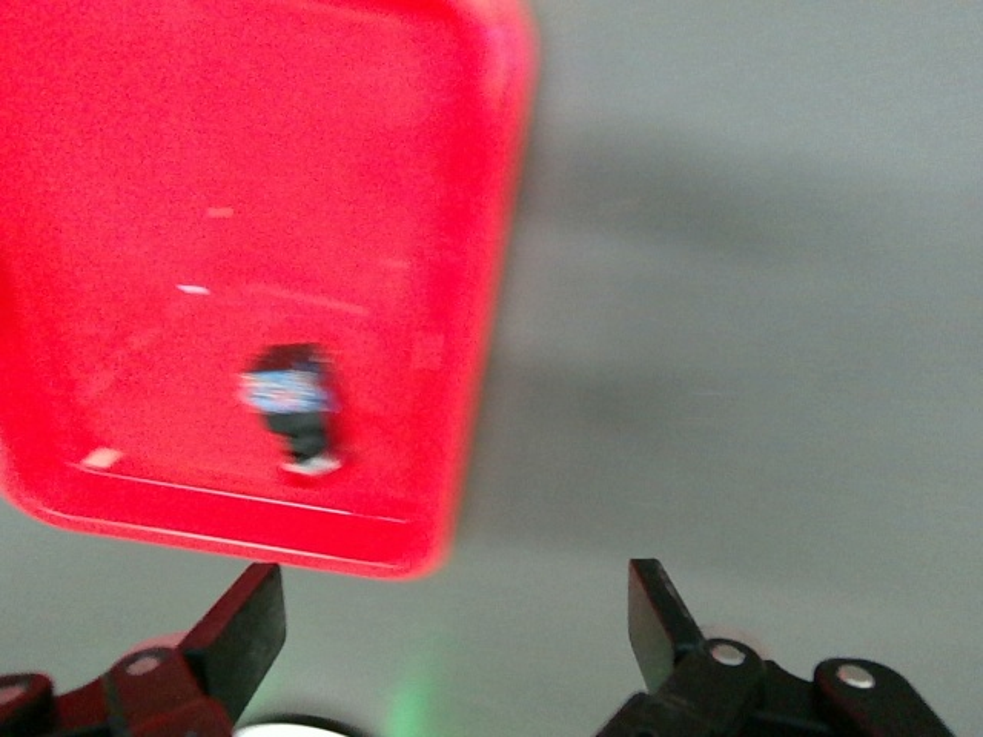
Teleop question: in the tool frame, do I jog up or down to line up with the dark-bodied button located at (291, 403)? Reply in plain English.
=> To aim directly at the dark-bodied button located at (291, 403), the end effector must shift, in its own frame, up.
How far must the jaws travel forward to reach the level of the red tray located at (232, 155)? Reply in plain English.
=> Only counting the approach direction, the red tray located at (232, 155) is forward of the fingertip plane by 11.5 cm.
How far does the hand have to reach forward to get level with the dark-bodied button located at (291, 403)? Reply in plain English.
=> To be level with the dark-bodied button located at (291, 403), the gripper must still advance 14.2 cm.
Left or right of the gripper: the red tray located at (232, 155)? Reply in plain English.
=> The red tray located at (232, 155) lies to the gripper's left.
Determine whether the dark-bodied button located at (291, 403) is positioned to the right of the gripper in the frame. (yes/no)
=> no
